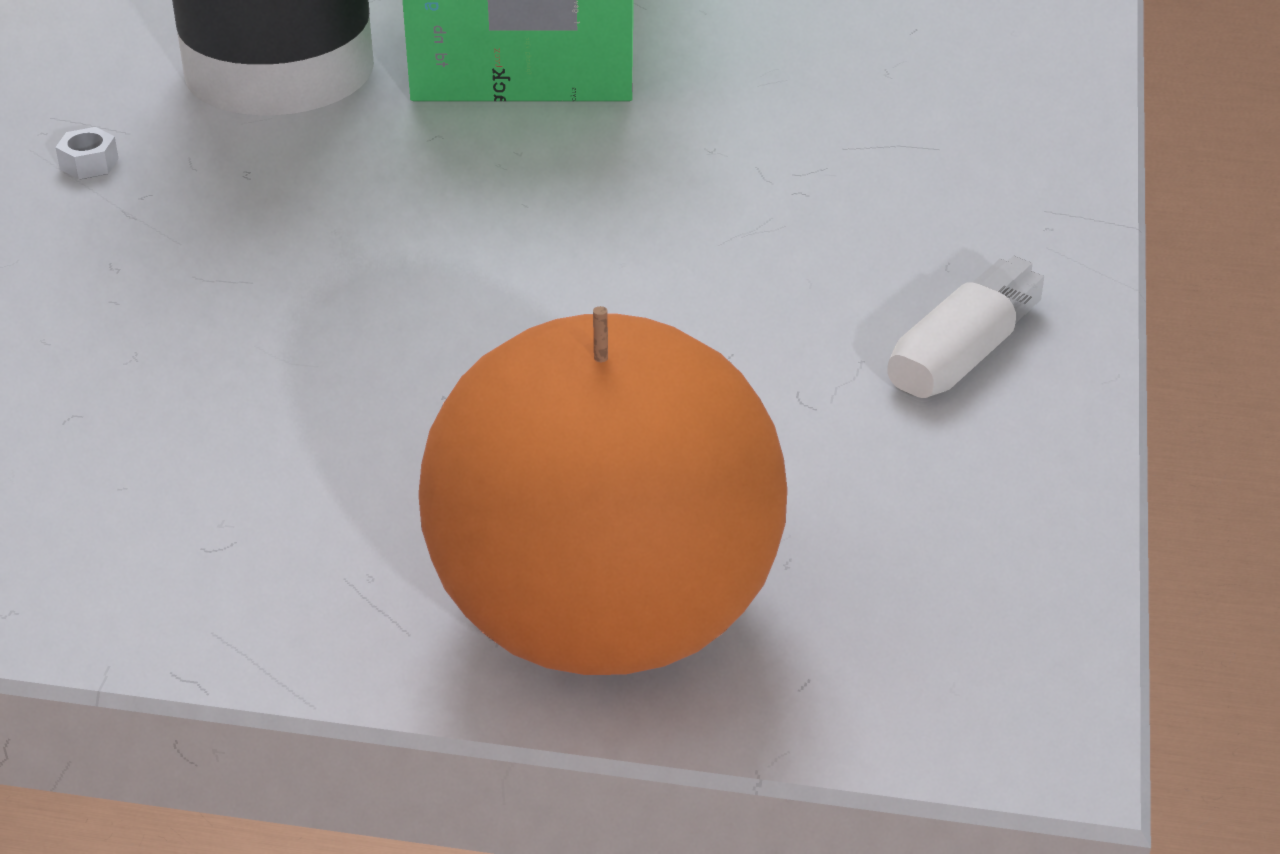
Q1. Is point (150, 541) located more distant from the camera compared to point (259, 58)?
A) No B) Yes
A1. A) No

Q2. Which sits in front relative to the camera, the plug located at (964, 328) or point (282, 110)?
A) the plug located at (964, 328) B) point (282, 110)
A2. A) the plug located at (964, 328)

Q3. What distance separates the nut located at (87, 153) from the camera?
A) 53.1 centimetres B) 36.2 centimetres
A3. A) 53.1 centimetres

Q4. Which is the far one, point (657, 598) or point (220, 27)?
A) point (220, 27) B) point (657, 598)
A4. A) point (220, 27)

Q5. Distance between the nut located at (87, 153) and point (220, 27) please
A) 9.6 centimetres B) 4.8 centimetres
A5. B) 4.8 centimetres

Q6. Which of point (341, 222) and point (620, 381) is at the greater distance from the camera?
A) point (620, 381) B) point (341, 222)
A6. B) point (341, 222)

